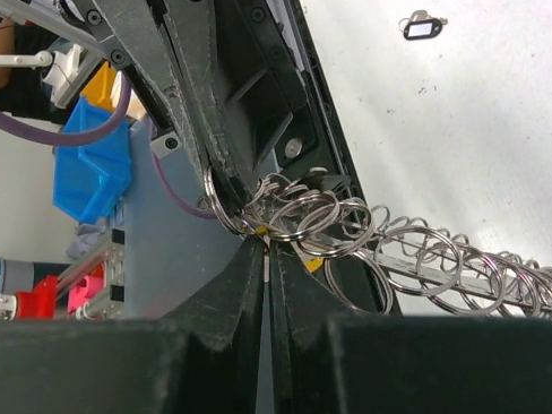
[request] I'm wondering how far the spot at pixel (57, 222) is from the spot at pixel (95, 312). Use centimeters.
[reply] About 179.3 centimeters.
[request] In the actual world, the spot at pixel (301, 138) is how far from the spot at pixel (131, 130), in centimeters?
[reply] About 56.8 centimeters.
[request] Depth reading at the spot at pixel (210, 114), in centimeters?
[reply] About 13.7 centimeters.
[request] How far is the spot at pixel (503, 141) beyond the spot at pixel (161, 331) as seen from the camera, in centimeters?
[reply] About 37.3 centimeters.
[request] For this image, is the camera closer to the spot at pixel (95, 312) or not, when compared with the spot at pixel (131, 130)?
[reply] Yes.
